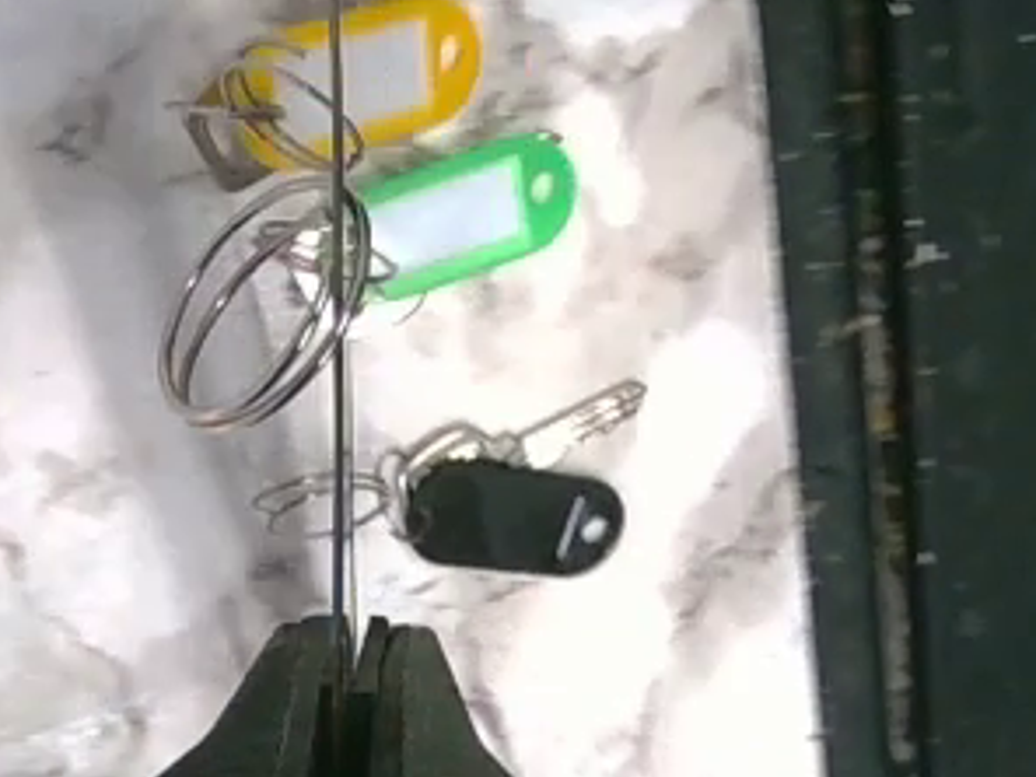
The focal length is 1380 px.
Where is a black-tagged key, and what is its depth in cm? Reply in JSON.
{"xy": [477, 512], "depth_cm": 26.9}
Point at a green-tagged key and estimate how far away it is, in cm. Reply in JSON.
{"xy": [495, 204], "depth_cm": 24.6}
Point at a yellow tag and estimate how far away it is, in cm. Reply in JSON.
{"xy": [407, 47], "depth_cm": 23.0}
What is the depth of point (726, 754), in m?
0.32
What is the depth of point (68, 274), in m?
0.23
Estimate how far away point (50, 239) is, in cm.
22.5
